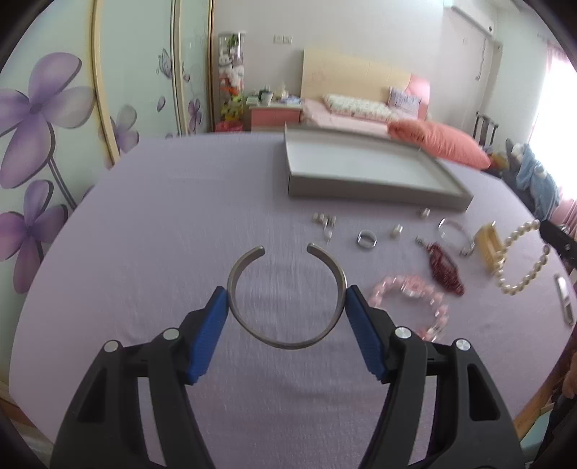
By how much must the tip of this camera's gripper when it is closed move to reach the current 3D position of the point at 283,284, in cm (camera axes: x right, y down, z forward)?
(-0.3, 0.9, 6.2)

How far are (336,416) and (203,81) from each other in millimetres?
2185

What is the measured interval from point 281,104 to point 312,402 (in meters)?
2.06

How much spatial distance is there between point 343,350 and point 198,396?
11.6cm

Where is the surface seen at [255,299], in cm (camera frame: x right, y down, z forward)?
(-2.7, 5.4, 18.0)

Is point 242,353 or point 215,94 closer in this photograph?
point 242,353

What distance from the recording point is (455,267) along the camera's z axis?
213mm

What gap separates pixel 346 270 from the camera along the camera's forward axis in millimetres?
209

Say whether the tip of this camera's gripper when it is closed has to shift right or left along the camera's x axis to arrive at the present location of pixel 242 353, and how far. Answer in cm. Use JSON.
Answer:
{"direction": "left", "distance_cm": 3.4}

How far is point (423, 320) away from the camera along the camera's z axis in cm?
16.7

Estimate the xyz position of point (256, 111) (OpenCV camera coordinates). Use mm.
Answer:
(-279, -1085, 1722)

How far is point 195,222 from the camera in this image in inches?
9.40

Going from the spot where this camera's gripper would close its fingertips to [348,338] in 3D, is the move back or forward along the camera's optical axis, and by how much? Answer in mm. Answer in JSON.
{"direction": "forward", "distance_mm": 29}

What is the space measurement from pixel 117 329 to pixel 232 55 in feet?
6.93

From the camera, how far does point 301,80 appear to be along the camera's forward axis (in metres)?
1.80

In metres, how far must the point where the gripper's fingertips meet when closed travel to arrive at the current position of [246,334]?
0.06

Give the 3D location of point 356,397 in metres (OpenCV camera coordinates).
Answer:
(0.050, 0.119, 0.124)

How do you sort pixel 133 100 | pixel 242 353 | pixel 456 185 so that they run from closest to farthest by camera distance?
1. pixel 242 353
2. pixel 456 185
3. pixel 133 100

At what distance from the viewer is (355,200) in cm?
29.1

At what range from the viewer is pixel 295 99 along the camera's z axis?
71.19 inches

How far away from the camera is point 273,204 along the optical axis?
0.27 m

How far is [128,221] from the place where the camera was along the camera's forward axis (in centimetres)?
23.3

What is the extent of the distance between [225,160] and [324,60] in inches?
80.46

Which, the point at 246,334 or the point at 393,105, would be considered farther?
the point at 393,105

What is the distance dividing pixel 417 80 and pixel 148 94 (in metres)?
2.53

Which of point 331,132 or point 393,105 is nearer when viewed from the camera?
point 331,132

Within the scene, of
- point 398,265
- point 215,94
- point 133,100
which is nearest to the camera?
point 398,265
